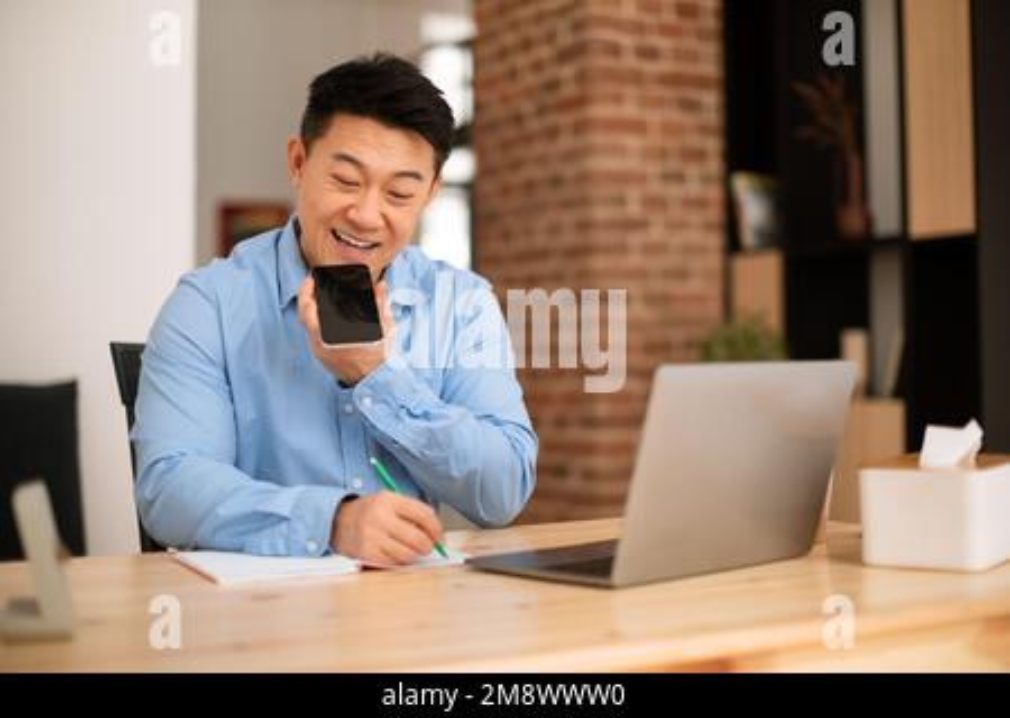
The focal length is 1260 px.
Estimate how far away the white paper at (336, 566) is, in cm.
141.1
